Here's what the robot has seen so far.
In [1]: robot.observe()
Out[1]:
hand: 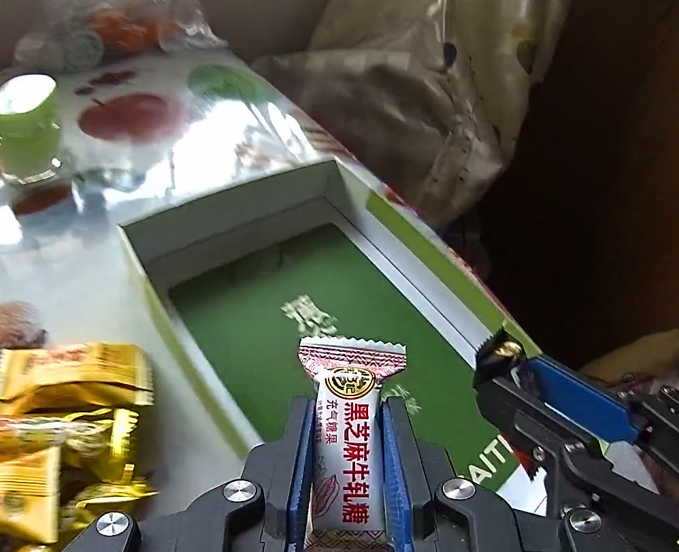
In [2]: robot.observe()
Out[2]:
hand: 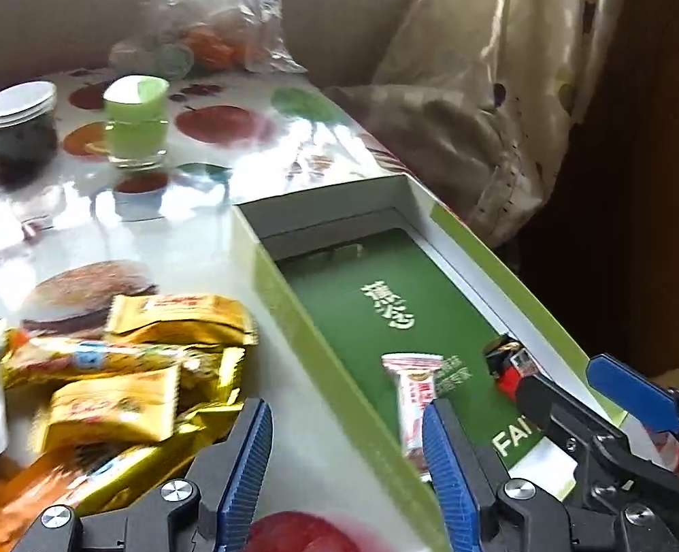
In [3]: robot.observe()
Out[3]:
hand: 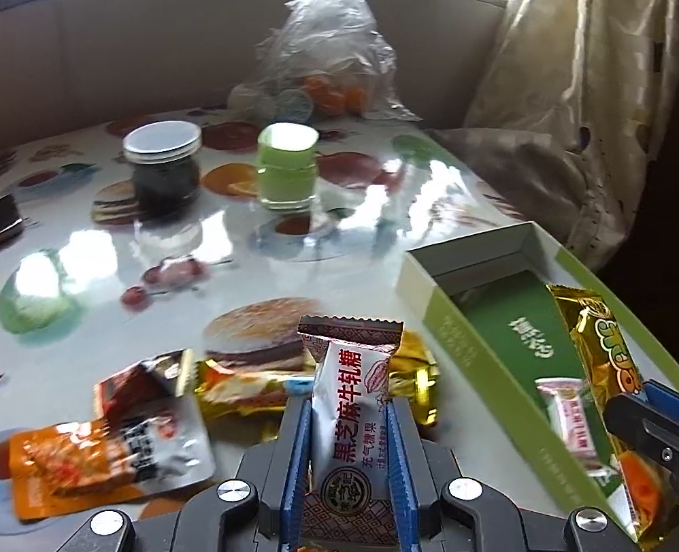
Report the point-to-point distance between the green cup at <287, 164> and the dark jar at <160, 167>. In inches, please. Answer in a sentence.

The real-world distance between the green cup at <287, 164> and the dark jar at <160, 167> is approximately 4.3 inches.

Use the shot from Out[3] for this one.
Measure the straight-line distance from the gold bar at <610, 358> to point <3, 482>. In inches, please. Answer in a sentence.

In the real scene, the gold bar at <610, 358> and point <3, 482> are separated by 12.7 inches, point to point.

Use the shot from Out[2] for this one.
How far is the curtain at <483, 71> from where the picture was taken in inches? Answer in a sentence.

The z-distance from the camera to the curtain at <483, 71> is 24.9 inches.

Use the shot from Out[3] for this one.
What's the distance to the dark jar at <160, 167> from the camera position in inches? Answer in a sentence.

The dark jar at <160, 167> sits 13.0 inches from the camera.

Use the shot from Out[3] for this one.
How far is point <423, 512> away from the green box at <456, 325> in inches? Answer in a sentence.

Measured point to point, point <423, 512> and the green box at <456, 325> are 7.7 inches apart.

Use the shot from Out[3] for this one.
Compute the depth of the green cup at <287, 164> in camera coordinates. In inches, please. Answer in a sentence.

The depth of the green cup at <287, 164> is 13.4 inches.

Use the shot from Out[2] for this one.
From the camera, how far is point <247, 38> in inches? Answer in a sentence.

Point <247, 38> sits 16.2 inches from the camera.

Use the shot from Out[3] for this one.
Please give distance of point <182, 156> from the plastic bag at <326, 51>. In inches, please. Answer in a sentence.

Point <182, 156> and the plastic bag at <326, 51> are 9.5 inches apart.

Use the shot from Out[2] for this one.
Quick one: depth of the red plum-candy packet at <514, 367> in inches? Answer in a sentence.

From the lens, the red plum-candy packet at <514, 367> is about 9.1 inches away.

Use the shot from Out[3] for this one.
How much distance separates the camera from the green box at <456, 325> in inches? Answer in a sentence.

The estimated depth of the green box at <456, 325> from the camera is 10.0 inches.

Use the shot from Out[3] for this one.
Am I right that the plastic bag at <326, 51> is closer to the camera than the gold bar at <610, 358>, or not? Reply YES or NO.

NO.

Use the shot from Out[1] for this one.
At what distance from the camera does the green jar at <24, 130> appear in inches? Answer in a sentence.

The range from the camera to the green jar at <24, 130> is 8.2 inches.

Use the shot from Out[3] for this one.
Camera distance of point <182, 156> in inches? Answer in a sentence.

From where the picture was taken, point <182, 156> is about 13.0 inches away.

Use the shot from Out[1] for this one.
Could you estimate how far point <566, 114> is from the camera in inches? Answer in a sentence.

The distance between the camera and point <566, 114> comes out to 28.1 inches.

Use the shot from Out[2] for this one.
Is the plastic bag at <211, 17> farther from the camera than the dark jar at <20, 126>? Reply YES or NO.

YES.

